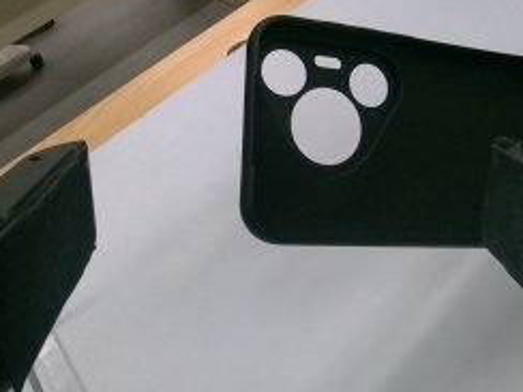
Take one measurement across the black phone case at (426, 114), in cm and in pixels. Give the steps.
Physical size ≈ 7.8 cm
Edge pixels: (421, 246), (429, 40)
Apparent size = √((429 - 421)² + (246 - 40)²) = 206 px
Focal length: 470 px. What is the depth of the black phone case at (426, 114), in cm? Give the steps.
Distance = focal length × physical size / apparent size = 470 × 7.8 / 206 = 17.8 cm
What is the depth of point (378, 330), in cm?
27.1
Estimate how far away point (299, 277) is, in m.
0.306
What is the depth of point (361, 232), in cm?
16.2
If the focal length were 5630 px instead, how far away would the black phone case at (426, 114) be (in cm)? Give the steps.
Distance = focal length × physical size / apparent size = 5630 × 7.8 / 206 = 213.2 cm
